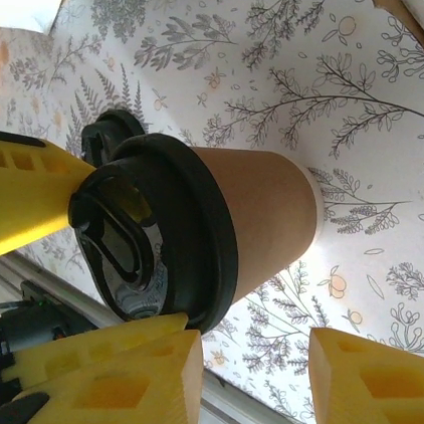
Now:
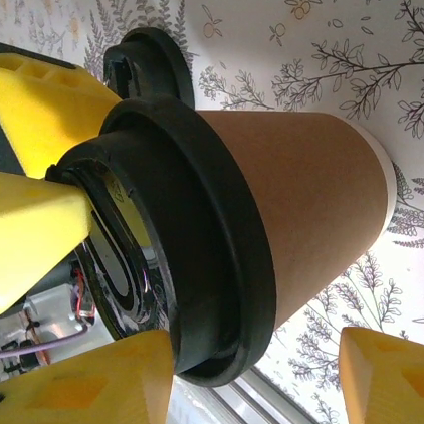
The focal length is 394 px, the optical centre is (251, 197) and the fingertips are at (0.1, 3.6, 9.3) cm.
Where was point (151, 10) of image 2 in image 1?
[116, 97]
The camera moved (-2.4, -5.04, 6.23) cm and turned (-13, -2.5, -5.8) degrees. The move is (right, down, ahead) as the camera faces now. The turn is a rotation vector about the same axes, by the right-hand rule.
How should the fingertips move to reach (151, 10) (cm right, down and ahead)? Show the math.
In image 1: (116, 97)
Lens distortion: small
Without the rotation = (116, 97) rotated by (13, 2.5, 5.8) degrees = (140, -17)
Parallax in y = -17 - 10 = -27 px
Pixels from centre = -17 - 197 = -214 px
Depth = (focal length · move down - pixels from centre · move ahead) / parallax = (394 · (-5.04) - (-214) · 6.23) / (-27) = (-1985.76 - (-1333.22)) / (-27) = -652.54 / (-27) = 24.2 cm
Right of the camera ≈ -6.2 cm
Down from the camera ≈ -11.6 cm
From the fingertips = (right, down, depth) - fingertips = (-6.2, -11.6, 24.2) - (0.1, 3.6, 9.3) = (-6.3, -15.2, 14.9) cm
If I closed now, would that point be between the fingertips? no
